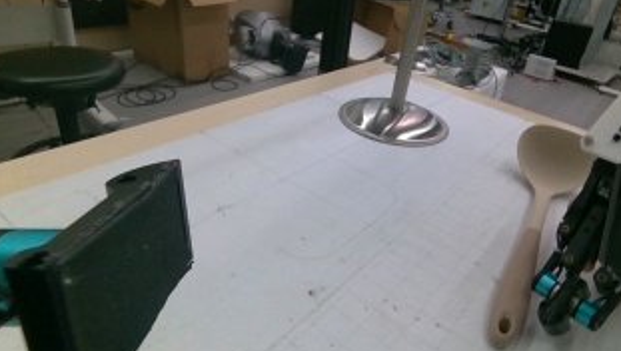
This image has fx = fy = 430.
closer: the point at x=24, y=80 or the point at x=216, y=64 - the point at x=24, y=80
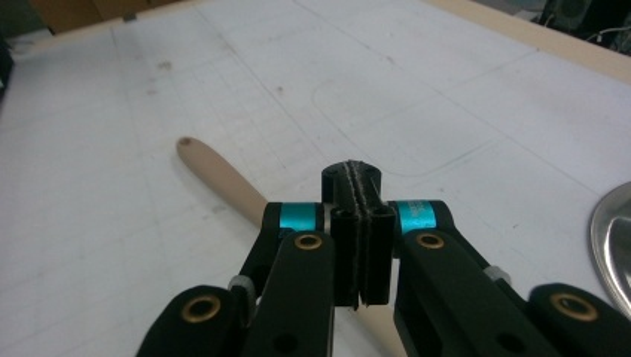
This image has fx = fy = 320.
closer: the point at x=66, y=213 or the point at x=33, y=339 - the point at x=33, y=339
